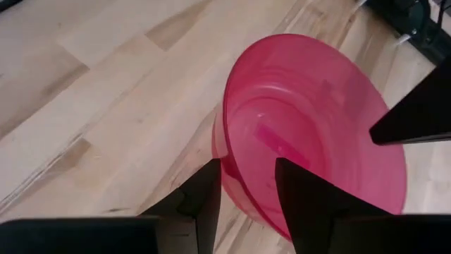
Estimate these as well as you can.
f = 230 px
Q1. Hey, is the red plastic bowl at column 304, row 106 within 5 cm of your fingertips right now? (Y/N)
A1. N

